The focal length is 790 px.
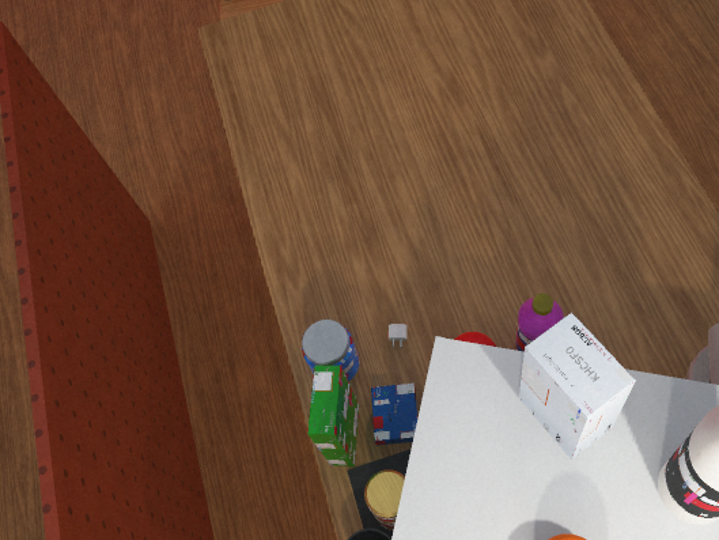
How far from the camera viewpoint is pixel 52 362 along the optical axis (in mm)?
1289

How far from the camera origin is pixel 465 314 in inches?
52.97

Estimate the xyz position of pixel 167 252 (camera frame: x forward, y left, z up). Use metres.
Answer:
(2.239, 0.535, 0.049)

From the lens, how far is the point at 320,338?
125.1 cm

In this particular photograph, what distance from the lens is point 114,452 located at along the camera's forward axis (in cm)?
142.4

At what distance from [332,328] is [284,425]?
30.42 inches

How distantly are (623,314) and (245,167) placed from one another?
0.757 m

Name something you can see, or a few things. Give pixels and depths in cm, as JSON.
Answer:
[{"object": "box", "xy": [333, 415], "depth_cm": 110.2}]

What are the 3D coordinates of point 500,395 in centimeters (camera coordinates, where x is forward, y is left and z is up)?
(92.1, -16.6, -14.6)

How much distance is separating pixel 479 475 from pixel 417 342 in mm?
466

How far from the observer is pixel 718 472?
66.9cm

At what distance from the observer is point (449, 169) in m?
1.485

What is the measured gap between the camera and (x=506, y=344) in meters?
1.310

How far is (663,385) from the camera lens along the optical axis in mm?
899
